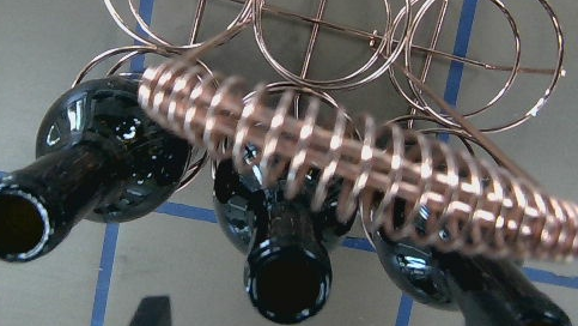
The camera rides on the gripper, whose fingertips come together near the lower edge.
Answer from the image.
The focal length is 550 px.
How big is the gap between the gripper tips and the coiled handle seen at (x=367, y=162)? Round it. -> 8 centimetres
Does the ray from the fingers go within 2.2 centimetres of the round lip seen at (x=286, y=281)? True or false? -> true
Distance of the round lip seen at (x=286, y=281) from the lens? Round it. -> 17 centimetres
